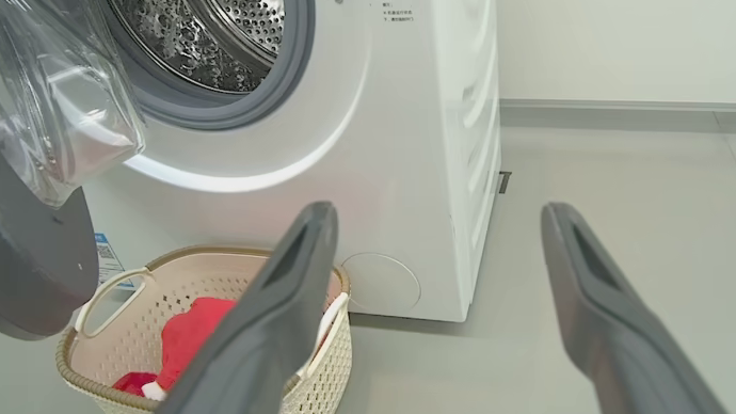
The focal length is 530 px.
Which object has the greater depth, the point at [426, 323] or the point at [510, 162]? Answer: point at [510, 162]
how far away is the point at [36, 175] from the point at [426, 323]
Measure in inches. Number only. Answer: 19.8
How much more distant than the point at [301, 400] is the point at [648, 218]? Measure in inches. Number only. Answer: 12.5
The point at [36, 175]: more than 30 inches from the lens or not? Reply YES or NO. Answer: NO
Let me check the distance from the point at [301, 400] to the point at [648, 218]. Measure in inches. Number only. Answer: 25.4
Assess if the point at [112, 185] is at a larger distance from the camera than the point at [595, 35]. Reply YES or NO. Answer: NO
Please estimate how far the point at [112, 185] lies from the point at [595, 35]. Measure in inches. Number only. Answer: 35.4
